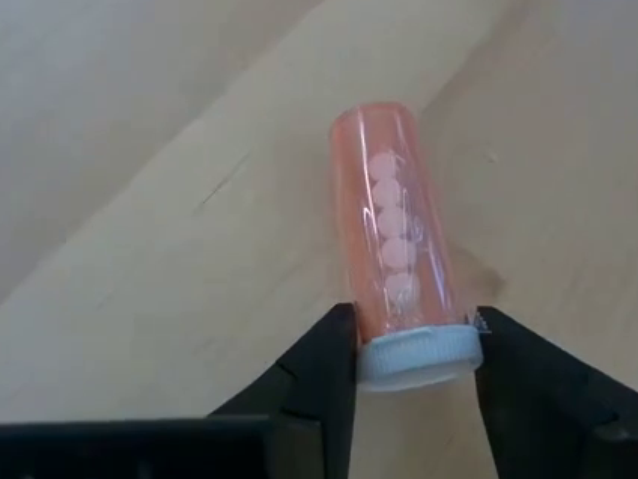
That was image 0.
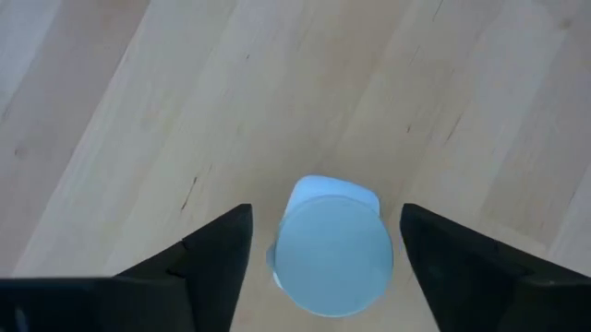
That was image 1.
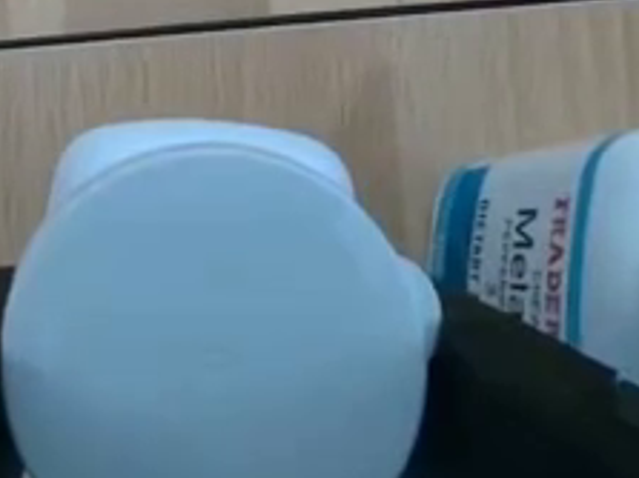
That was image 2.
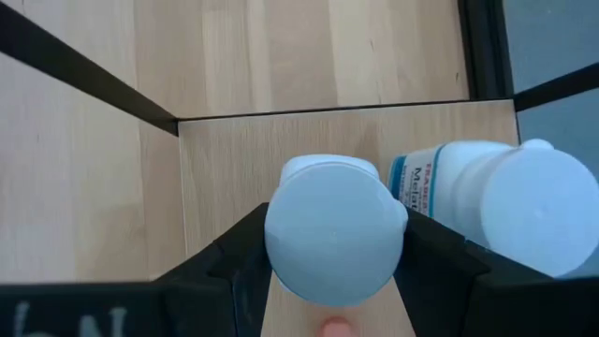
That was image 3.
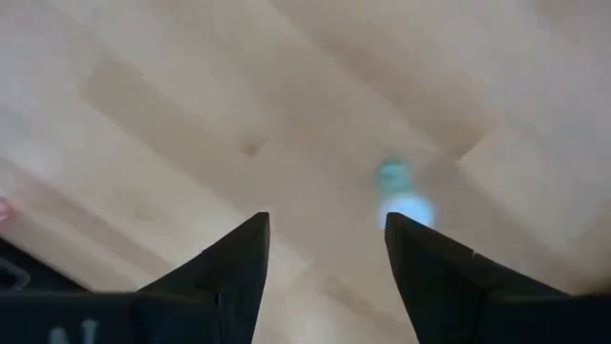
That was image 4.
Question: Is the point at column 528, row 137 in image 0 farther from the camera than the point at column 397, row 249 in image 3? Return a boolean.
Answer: True

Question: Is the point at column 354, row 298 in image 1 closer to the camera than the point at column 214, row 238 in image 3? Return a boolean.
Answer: True

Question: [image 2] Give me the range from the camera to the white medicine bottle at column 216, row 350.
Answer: About 84 mm.

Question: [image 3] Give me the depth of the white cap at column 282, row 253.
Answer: About 83 mm.

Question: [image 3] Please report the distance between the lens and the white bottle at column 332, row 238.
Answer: About 83 mm.

